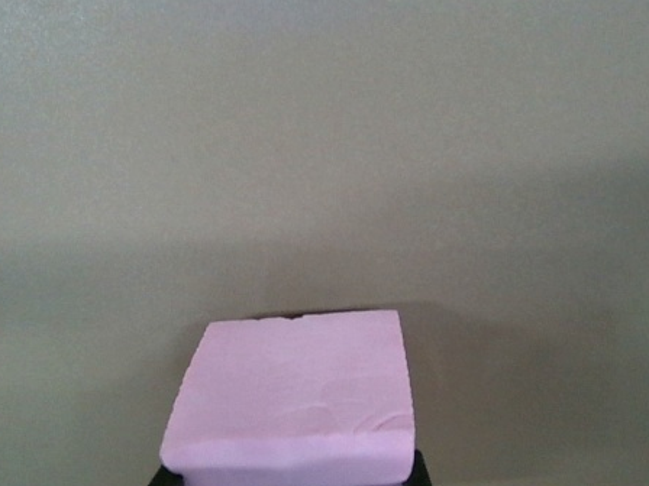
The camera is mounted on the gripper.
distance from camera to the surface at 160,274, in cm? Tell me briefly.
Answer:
Estimated at 20.3 centimeters.
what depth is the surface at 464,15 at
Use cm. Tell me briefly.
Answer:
17.9 centimeters from the camera.
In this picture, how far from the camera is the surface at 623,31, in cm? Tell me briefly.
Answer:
17.9 centimeters or so.
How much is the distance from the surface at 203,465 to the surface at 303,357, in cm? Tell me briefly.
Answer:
Close to 4.4 centimeters.
